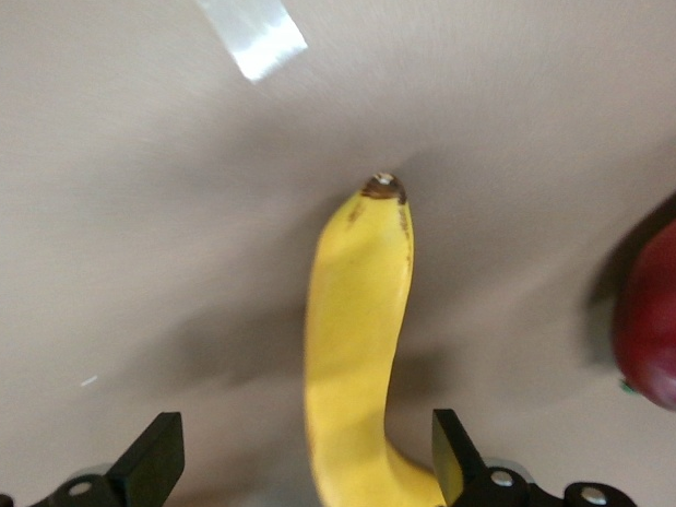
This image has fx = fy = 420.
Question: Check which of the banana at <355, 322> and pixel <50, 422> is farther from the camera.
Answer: Pixel <50, 422> is more distant.

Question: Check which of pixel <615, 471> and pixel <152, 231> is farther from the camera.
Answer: Pixel <615, 471> is more distant.

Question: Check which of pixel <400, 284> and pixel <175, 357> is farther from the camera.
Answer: Pixel <175, 357> is more distant.

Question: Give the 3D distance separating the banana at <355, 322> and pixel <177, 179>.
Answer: About 8.3 centimeters.

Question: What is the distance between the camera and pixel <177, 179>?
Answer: Pixel <177, 179> sits about 15.6 centimeters away.

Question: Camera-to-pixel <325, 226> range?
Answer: Around 16.7 centimeters.

